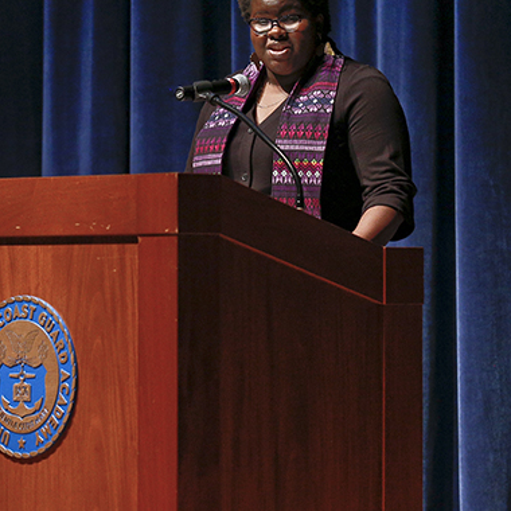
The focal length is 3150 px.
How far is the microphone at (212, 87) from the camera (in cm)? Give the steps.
Edge pixels: (174, 95), (250, 82)
Physical span across the line of sight: about 17.2 cm
Span in pixels = sqrt((250 - 174)^2 + (95 - 82)^2) = 77 px
Distance = focal length * physical span / span in pixels = 3150 * 17.2 / 77 = 703.6 cm
